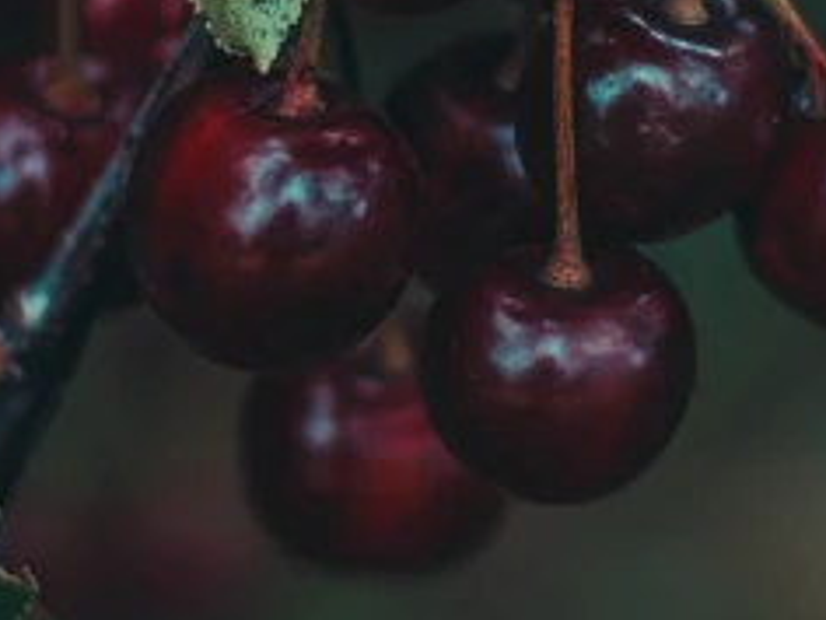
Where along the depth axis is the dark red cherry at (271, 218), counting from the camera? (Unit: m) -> It's about 0.277 m away.
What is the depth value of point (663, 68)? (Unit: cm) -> I'd estimate 28.6 cm.
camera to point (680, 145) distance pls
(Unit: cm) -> 28.8 cm from the camera.
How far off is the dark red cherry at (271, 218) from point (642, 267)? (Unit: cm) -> It comes to 3.1 cm.
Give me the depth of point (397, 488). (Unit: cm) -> I'd say 32.5 cm.
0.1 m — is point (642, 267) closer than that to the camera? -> No
